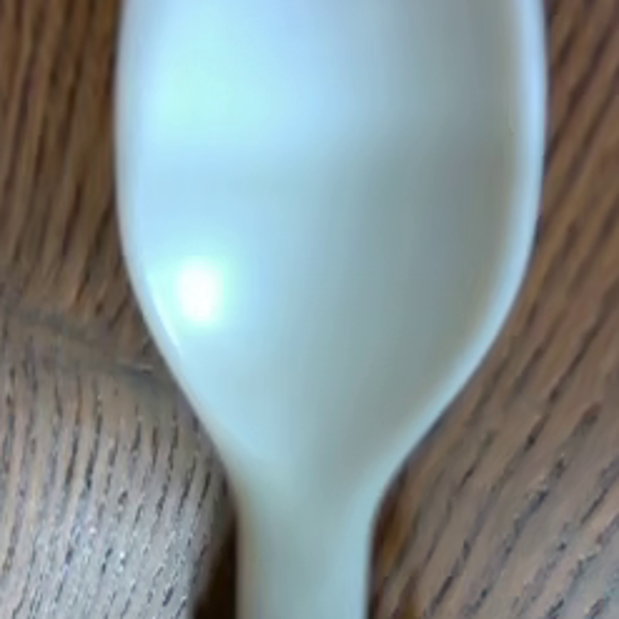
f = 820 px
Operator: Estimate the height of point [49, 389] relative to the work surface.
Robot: approx. 0.0 centimeters
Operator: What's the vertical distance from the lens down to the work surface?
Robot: approx. 7.5 centimeters
